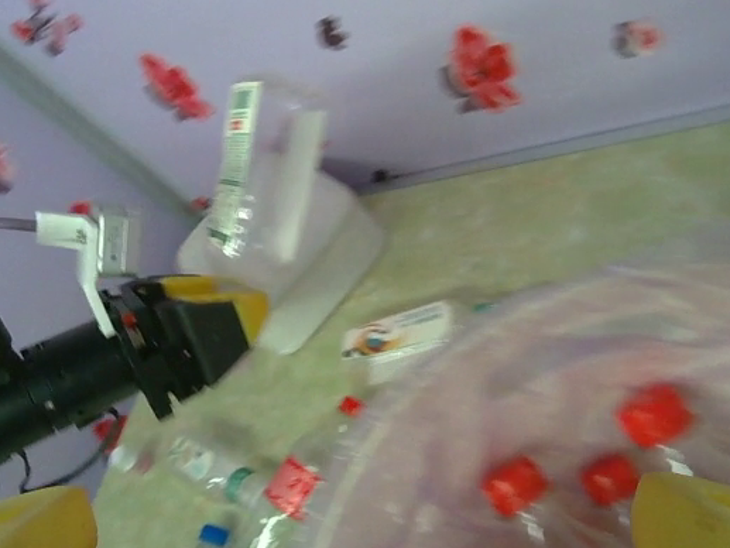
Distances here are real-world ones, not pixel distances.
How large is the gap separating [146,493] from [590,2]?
2.521ft

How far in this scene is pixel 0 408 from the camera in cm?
29.9

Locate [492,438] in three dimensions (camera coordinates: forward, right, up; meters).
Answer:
(0.267, 0.062, -0.080)

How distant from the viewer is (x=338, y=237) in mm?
660

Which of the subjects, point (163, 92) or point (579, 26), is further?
point (163, 92)

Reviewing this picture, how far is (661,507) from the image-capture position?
0.09 m

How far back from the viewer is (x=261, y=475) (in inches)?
23.69

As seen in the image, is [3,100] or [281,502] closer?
[281,502]

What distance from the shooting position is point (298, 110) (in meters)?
0.37

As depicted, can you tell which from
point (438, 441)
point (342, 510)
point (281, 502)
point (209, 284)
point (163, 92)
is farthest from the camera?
point (163, 92)

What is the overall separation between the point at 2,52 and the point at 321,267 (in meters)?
0.56

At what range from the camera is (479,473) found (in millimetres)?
273

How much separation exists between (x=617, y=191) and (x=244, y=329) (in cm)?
42.7

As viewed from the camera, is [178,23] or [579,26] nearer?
[579,26]

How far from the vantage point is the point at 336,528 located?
216 mm

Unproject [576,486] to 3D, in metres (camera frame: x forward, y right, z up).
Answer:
(0.304, 0.118, -0.119)

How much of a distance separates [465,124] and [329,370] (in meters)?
0.35

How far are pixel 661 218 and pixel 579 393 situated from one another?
0.35 m

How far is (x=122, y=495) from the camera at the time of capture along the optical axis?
2.412 feet

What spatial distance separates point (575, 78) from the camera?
60.3 cm

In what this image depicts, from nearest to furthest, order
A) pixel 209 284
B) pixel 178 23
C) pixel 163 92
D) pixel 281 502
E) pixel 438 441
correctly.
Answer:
pixel 438 441 < pixel 209 284 < pixel 281 502 < pixel 178 23 < pixel 163 92

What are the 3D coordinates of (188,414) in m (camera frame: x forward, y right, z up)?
(0.753, -0.246, -0.196)

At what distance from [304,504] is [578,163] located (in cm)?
47.1
